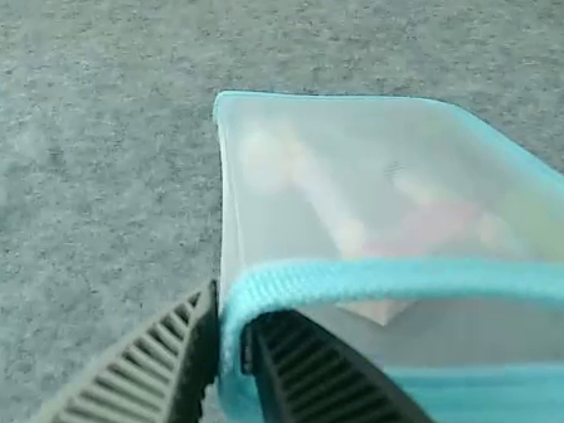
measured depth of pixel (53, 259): 9.8 in.
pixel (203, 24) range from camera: 14.7 in.
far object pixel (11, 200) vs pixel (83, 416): Pixel (11, 200).
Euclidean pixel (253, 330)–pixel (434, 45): 11.3 in.
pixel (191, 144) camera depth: 11.7 in.
